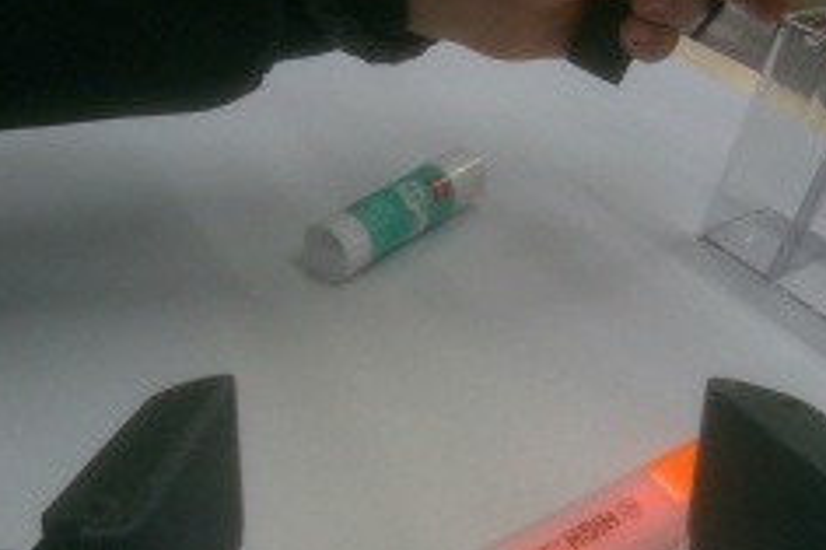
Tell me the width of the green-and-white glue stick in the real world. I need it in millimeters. 25
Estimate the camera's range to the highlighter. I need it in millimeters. 211
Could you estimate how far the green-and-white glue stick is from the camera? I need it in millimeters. 317
